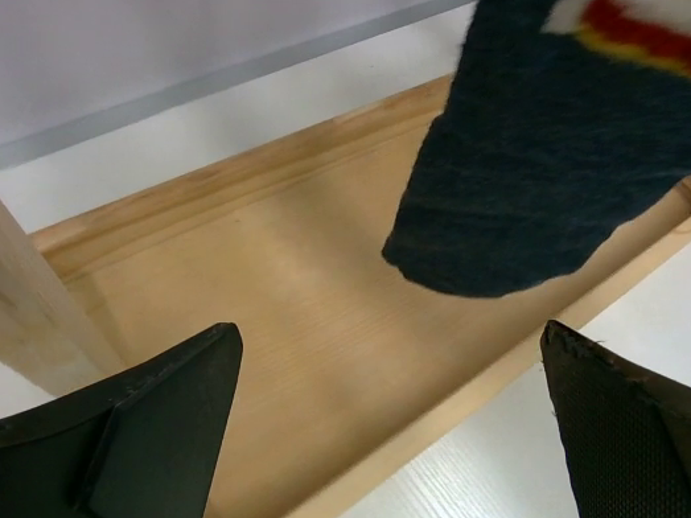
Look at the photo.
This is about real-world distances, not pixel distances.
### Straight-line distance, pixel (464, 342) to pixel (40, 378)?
Approximately 0.297m.

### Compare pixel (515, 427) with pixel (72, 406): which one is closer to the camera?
Pixel (72, 406).

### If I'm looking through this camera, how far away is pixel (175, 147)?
Approximately 0.427m.

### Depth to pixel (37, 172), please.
Approximately 0.396m.

